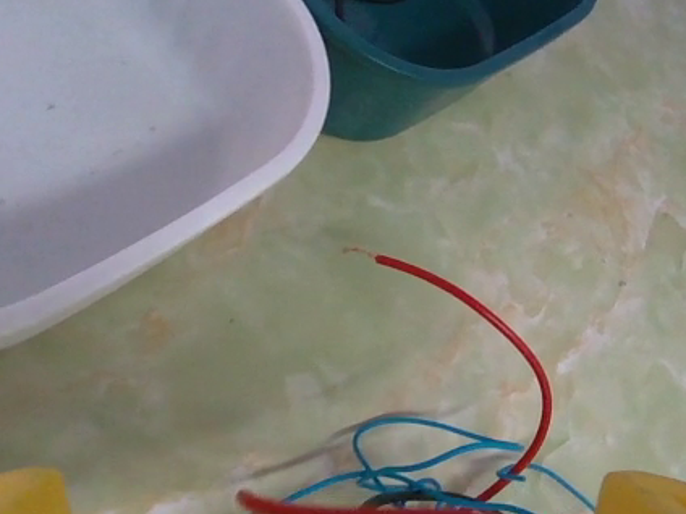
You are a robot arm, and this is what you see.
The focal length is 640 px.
If the camera-carrying gripper advances 1 in, do the fingertips travel past the point even with the white tray at column 211, row 209?
Options: No | Yes
=> No
Going by the photo, to move the teal tray at column 397, row 84 to where the white tray at column 211, row 209 is, would you go right or left?
Options: left | right
=> left
Would the gripper's fingertips be short of the teal tray at column 397, row 84 after a 9 in push forward?
Options: Yes | No
=> No
In screen terms, is the white tray at column 211, row 209 up or down from the teal tray at column 397, row 84?
Options: down | up
=> down
